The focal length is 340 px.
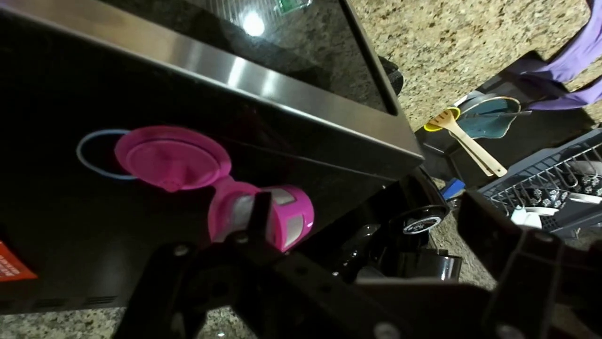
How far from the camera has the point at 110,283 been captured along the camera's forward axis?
292mm

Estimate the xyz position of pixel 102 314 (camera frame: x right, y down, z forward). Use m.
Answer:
(-0.250, 0.179, 0.429)

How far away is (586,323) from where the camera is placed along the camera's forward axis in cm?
11.2

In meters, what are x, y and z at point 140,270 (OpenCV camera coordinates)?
(-0.133, 0.082, 0.281)

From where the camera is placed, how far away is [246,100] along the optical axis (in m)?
0.15

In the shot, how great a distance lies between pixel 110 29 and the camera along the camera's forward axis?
4.80 inches

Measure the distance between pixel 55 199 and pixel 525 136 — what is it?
43.93 inches

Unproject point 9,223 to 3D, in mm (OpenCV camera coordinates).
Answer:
(-160, 29, 189)

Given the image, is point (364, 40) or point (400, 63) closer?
point (364, 40)

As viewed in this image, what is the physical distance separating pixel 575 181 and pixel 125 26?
3.764 feet

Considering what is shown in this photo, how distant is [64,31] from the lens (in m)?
0.11

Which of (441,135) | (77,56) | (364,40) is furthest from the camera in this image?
(441,135)

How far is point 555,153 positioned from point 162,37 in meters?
1.11

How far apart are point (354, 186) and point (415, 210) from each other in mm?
203

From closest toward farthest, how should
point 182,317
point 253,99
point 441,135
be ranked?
point 182,317 → point 253,99 → point 441,135

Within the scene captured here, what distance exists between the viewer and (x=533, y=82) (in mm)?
838

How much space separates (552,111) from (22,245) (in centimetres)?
112.5

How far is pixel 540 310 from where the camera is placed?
0.249 ft

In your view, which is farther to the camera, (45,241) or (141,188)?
(45,241)

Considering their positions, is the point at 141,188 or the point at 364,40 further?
the point at 364,40

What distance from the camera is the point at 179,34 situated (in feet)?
0.47

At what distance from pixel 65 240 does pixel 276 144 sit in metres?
0.15

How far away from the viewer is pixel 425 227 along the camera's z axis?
1.493 ft
